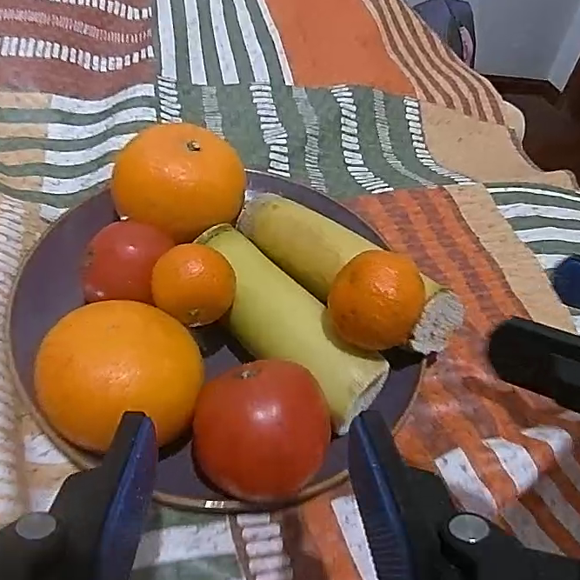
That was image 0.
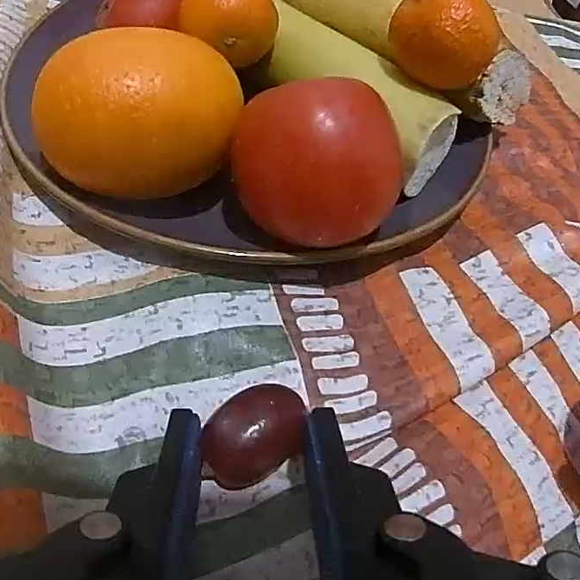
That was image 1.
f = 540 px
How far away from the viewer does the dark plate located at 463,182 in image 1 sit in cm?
About 17.4 cm

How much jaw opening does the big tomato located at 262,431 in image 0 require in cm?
About 4.7 cm

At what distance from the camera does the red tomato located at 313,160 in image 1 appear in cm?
About 12.6 cm

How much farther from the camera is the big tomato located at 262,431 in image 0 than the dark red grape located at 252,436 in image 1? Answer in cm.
5.3 cm

